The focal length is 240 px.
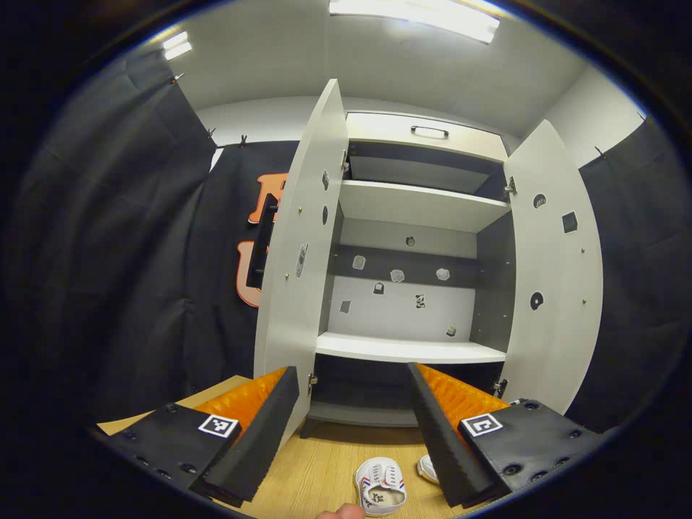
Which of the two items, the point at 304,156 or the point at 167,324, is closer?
the point at 304,156

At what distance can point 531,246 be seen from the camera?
37.7cm

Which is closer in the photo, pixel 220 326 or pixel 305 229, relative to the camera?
pixel 305 229

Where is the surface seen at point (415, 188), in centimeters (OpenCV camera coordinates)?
(17.9, -20.9, 55.2)

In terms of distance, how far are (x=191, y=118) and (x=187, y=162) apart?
0.260m

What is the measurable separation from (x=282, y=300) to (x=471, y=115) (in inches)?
103.56

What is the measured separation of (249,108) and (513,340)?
3287mm

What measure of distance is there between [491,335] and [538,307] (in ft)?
0.838

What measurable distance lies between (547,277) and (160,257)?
121.3 centimetres

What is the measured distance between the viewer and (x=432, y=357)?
441 millimetres

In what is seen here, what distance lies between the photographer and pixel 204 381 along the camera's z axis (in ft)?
2.604

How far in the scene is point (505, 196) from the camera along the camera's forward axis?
1.612 ft

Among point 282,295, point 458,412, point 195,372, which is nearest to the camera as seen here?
point 458,412

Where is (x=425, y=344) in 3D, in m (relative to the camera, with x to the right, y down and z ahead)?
(0.237, 0.290, 0.617)

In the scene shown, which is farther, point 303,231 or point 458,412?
point 303,231

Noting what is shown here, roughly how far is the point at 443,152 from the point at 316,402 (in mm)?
858

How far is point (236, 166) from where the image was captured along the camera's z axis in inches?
42.37

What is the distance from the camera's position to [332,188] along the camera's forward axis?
18.73 inches

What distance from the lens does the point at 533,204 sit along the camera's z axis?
364 mm

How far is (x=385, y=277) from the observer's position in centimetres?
76.7

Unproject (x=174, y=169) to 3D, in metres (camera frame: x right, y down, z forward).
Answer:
(-0.753, -0.449, 0.722)

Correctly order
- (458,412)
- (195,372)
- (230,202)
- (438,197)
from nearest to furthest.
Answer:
(458,412)
(438,197)
(195,372)
(230,202)

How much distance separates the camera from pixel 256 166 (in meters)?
1.074
